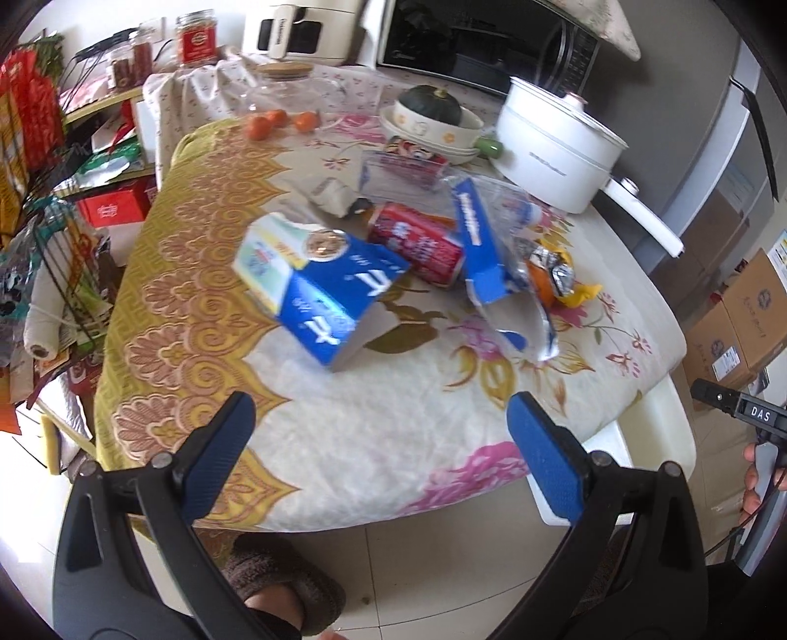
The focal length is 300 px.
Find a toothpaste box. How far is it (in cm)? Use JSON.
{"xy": [318, 278], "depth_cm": 18.9}
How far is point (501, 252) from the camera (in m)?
0.192
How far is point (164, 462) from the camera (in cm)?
6.1
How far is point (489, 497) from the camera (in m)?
0.437
